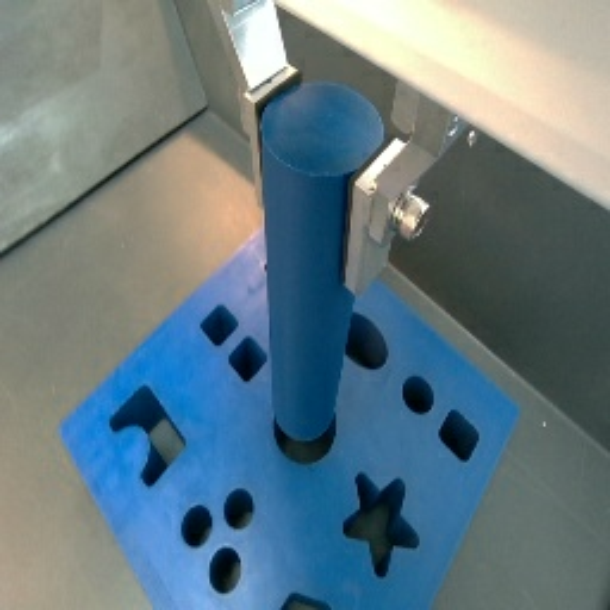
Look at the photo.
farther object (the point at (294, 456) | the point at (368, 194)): The point at (294, 456)
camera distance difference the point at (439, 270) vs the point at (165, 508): 116 mm
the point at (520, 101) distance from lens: 68 mm
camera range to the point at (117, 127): 441 mm
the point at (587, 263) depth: 258 mm
